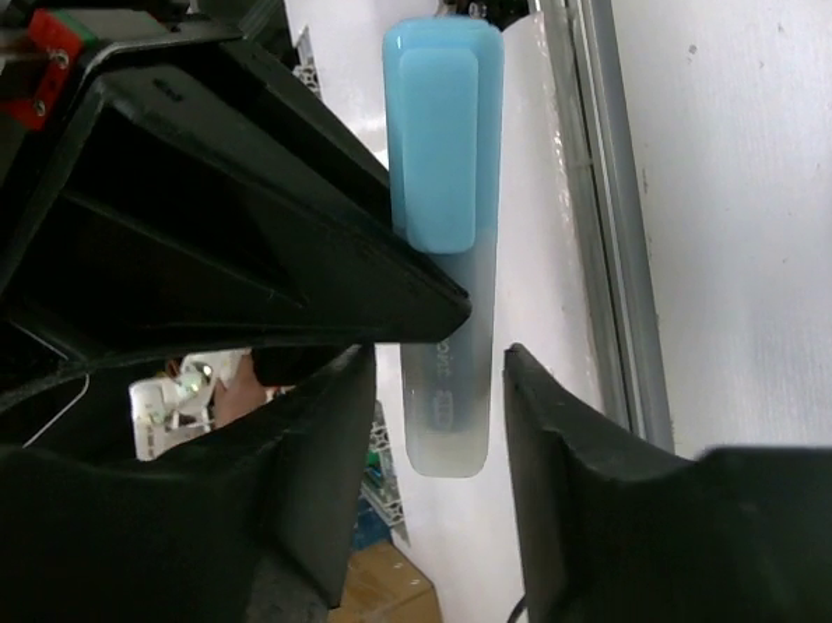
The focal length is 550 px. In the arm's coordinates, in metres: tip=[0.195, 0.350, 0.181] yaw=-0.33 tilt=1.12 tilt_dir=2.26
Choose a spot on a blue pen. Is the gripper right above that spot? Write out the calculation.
Blue pen: at (442, 60)
Spot straight below the gripper: (799, 257)
Error right in the image ≈ 0.026 m (measured parallel to the ground, though from here the point appears left of the landing spot)
Error up in the image ≈ 0.073 m
Image right, in the arm's axes = (cos(yaw), sin(yaw)) = (cos(-0.33), sin(-0.33)) = (0.946, -0.324)
Image up, in the arm's axes = (-sin(yaw), cos(yaw)) = (0.324, 0.946)
Move = error right × image right + error up × image up = 0.026 × (0.946, -0.324) + 0.073 × (0.324, 0.946) = (0.048, 0.061) m
Target = tip + move = (0.195, 0.350) + (0.048, 0.061) = (0.243, 0.411) m
Distance to move = √(0.048² + 0.061²) = 0.078 m
Lined up (within 0.02 m)? 0.078 ≥ 0.02, so no
